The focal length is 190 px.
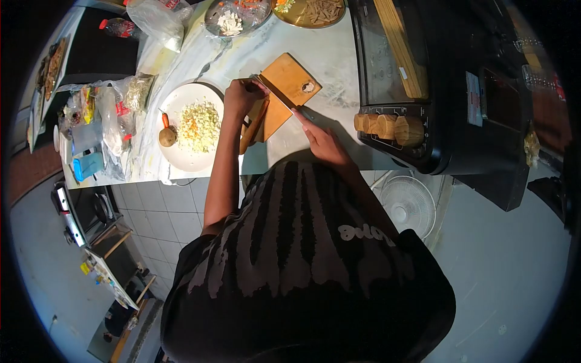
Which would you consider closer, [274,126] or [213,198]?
[213,198]

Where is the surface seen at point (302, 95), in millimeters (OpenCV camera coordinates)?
(22, -227, 419)

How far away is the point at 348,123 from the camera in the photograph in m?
0.45

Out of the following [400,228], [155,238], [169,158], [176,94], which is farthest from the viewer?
[155,238]

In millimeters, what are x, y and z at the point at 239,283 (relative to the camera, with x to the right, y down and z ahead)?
(-56, 102, 173)

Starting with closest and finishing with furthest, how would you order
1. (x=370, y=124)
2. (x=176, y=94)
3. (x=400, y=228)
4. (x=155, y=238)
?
(x=370, y=124) → (x=176, y=94) → (x=400, y=228) → (x=155, y=238)

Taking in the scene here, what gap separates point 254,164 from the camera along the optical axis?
503 mm

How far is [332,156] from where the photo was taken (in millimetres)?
389

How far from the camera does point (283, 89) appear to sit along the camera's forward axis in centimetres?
41.4

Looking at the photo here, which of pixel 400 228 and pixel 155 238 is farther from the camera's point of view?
pixel 155 238

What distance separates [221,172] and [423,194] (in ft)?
3.89

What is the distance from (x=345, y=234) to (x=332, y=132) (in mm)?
249

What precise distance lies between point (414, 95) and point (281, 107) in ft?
1.08

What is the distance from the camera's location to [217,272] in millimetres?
186

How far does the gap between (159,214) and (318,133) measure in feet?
6.87

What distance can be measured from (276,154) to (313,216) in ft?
0.89

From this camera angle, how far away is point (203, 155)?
0.48 metres

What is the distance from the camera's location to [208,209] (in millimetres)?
364

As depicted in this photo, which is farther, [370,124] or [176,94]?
[176,94]

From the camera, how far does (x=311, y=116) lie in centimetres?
45.1

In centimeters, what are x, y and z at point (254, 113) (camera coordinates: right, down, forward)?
(-9.4, -18.1, 42.6)

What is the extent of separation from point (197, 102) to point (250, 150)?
21.0 centimetres

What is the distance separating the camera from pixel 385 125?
245 mm
